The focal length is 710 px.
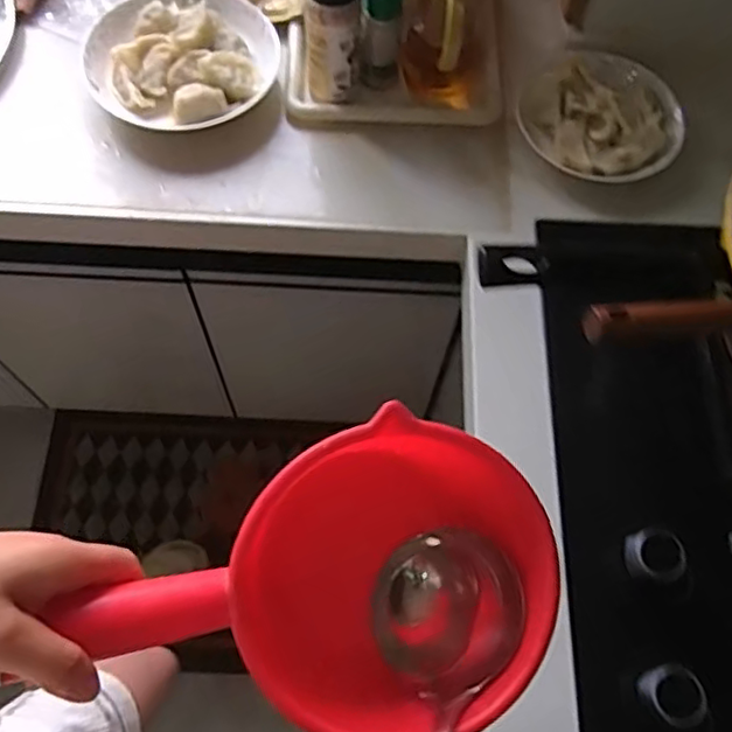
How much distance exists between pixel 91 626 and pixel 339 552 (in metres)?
0.179

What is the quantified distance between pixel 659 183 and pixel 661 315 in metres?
0.338

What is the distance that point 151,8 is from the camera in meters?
0.787

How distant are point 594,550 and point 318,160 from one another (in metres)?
0.523

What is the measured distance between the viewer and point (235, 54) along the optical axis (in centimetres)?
75.7

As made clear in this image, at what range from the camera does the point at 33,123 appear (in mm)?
769

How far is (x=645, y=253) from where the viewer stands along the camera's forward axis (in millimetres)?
725

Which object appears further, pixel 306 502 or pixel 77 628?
pixel 306 502

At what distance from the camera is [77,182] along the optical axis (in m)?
0.741

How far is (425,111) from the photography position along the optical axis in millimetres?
777

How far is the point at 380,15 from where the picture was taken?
71.6 cm

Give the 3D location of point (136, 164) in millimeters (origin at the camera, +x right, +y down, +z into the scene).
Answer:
(-246, -216, 759)

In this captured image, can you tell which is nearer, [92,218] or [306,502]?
[306,502]

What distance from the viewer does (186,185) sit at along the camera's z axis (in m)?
0.747

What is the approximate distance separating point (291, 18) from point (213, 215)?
0.276 metres

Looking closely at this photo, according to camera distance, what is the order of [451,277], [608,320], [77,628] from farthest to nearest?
[451,277] > [608,320] > [77,628]

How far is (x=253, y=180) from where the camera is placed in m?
0.753

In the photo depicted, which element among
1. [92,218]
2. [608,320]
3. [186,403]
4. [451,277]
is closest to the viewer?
[608,320]

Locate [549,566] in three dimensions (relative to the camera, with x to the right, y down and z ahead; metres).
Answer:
(0.100, 0.110, 0.392)

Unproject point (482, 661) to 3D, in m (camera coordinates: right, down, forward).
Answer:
(0.065, 0.165, 0.401)

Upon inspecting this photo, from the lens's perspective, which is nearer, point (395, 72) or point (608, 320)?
point (608, 320)

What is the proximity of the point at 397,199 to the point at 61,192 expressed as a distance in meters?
0.347

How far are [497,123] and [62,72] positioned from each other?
48.5 cm
